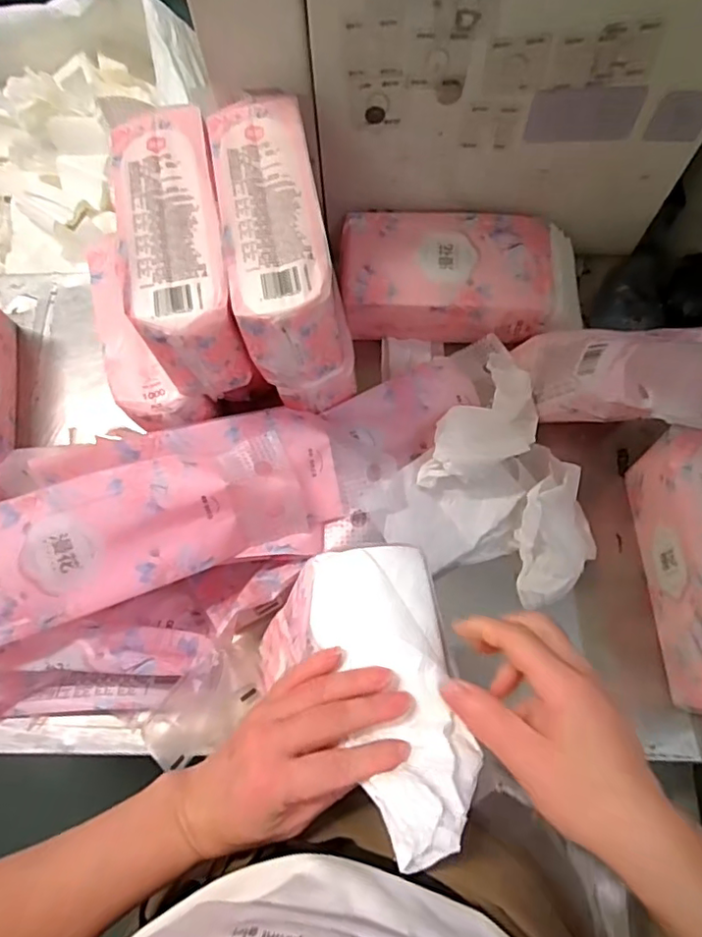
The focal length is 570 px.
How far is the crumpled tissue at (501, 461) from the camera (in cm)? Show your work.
Edge pixels: (518, 368), (387, 542)
Physical size ≈ 23.3 cm
Size in the image = sqrt((518 - 387)^2 + (542 - 368)^2) = 218 px
Distance from the camera = focal length * physical size / size in the image = 570 * 23.3 / 218 = 60.9 cm
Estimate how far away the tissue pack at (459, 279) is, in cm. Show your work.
Edge pixels: (339, 279), (577, 279)
Physical size ≈ 28.5 cm
Size in the image = 577 - 339 = 238 px
Distance from the camera = focal length * physical size / size in the image = 570 * 28.5 / 238 = 68.3 cm
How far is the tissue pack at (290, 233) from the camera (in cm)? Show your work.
Edge pixels: (240, 101), (311, 412)
Physical size ≈ 32.3 cm
Size in the image = sqrt((311 - 240)^2 + (412 - 101)^2) = 319 px
Distance from the camera = focal length * physical size / size in the image = 570 * 32.3 / 319 = 57.7 cm
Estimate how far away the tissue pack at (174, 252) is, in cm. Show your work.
Edge pixels: (143, 113), (202, 396)
Physical size ≈ 28.0 cm
Size in the image = sqrt((202 - 143)^2 + (396 - 113)^2) = 289 px
Distance from the camera = focal length * physical size / size in the image = 570 * 28.0 / 289 = 55.2 cm
